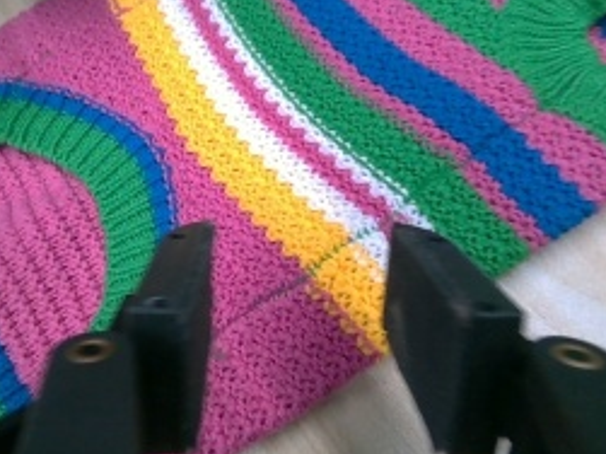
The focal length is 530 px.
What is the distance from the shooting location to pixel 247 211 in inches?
5.65

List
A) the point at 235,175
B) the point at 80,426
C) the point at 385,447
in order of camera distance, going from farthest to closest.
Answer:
the point at 235,175 → the point at 385,447 → the point at 80,426

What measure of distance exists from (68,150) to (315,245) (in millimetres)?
82

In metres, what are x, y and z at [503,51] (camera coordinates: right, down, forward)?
(0.058, -0.051, 0.159)

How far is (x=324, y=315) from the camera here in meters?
0.132

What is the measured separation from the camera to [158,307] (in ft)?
0.232

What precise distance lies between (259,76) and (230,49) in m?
0.014

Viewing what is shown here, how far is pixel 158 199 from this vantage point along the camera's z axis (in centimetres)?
14.5

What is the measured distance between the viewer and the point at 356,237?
139 mm

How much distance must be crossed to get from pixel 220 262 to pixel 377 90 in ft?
0.223

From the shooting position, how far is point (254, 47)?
0.164 m

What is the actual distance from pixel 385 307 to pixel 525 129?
0.074m

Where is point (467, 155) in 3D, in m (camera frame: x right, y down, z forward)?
(0.044, -0.019, 0.147)

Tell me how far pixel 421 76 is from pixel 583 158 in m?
0.048

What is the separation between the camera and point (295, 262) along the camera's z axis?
0.452 ft

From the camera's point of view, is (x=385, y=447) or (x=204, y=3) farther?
(x=204, y=3)

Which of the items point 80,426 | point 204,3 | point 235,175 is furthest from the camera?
point 204,3

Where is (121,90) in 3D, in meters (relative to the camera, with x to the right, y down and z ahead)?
(-0.057, -0.043, 0.160)

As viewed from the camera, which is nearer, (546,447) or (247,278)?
(546,447)

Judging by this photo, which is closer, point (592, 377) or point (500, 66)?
point (592, 377)

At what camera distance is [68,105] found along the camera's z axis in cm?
16.0

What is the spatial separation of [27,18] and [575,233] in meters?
0.185

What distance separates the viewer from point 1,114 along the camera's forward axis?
15.9 centimetres
